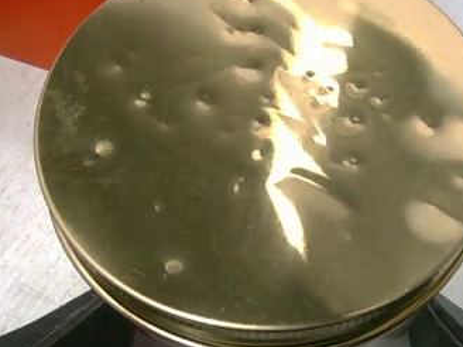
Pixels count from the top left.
1. Check whether the round gold lid sits less than 0.04 meters away from the jaw tips. (Y/N)
N
